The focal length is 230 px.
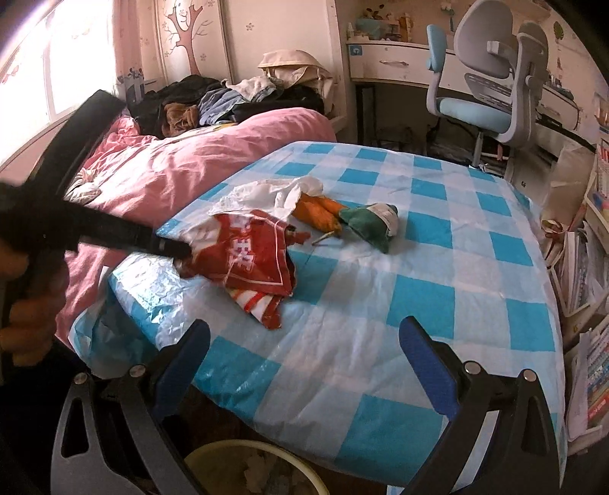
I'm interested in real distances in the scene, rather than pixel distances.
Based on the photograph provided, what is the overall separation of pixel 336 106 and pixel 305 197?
893mm

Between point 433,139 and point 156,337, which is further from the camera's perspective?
point 433,139

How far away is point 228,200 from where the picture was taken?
0.316m

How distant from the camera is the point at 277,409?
0.394 feet

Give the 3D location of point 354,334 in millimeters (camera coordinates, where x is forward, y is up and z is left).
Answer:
(157, -55, -36)

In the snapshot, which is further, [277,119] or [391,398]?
[277,119]

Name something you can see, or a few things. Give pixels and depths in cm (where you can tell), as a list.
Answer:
- orange wrapper (318, 213): 24.4 cm
- desk chair (487, 84)
- green wrapper (371, 223): 21.4 cm
- white plastic bag (274, 192): 29.7 cm
- pink bed (183, 168): 37.1 cm
- yellow-rimmed bin (251, 468)

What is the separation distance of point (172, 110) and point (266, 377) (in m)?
1.279

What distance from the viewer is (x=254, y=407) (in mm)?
122

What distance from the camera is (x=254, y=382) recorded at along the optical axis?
0.440 ft

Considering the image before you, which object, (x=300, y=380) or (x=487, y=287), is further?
(x=487, y=287)

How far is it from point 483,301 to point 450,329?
49 millimetres

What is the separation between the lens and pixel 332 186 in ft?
1.073

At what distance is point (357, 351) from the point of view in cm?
14.6

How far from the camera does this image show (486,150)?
3.347ft

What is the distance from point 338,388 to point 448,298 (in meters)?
0.116

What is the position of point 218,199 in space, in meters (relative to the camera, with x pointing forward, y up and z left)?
(0.329, 0.085, 0.129)

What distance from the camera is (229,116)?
2.420ft
